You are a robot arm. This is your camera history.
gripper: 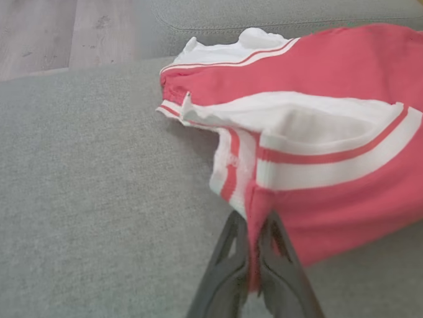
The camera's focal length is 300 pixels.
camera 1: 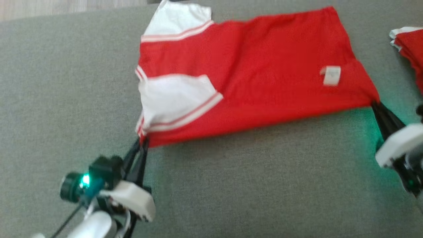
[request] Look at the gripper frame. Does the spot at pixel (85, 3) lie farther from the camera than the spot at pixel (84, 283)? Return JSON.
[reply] {"result": true}
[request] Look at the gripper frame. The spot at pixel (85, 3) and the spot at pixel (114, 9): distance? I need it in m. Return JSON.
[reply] {"result_m": 0.160}
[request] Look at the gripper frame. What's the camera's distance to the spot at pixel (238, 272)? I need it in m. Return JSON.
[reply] {"result_m": 0.075}
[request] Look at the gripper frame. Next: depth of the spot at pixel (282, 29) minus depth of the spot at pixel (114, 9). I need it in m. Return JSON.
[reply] {"result_m": -0.997}
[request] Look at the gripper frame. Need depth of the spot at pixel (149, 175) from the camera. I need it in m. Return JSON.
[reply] {"result_m": 0.196}
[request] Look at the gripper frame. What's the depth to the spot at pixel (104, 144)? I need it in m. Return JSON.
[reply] {"result_m": 0.221}
